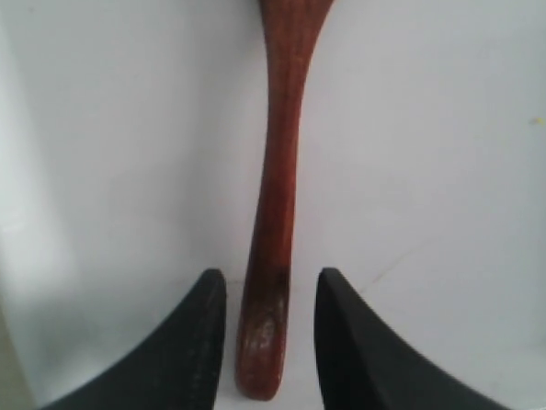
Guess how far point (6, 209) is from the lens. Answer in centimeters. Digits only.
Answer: 12.8
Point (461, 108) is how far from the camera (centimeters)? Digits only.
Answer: 13.0
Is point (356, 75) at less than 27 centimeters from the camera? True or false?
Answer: True.
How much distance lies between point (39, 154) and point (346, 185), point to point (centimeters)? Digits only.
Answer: 8.8
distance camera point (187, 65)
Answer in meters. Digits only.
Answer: 0.123
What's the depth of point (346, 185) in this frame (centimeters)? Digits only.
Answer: 13.5
